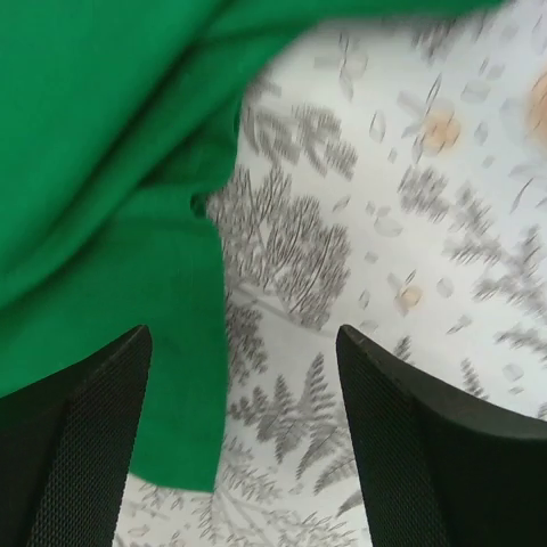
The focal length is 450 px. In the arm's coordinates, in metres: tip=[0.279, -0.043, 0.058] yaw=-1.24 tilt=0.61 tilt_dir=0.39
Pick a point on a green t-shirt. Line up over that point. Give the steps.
Green t-shirt: pixel (59, 131)
Going straight down, the gripper lands at: (248, 296)
Gap right in the picture ≈ -0.059 m
Gap up in the picture ≈ 0.066 m
Picture right, in the arm's axes = (cos(yaw), sin(yaw)) = (cos(-1.24), sin(-1.24)) = (0.325, -0.946)
Picture up, in the arm's axes = (-sin(yaw), cos(yaw)) = (0.946, 0.325)
Move = gap right * picture right + gap up * picture up = -0.059 * (0.325, -0.946) + 0.066 * (0.946, 0.325) = (0.043, 0.077) m
Goal = tip + move = (0.279, -0.043) + (0.043, 0.077) = (0.322, 0.034) m
Length of the move = sqrt(0.043^2 + 0.077^2) = 0.088 m
Lined up already (within 0.02 m)? 0.088 >= 0.02, so no
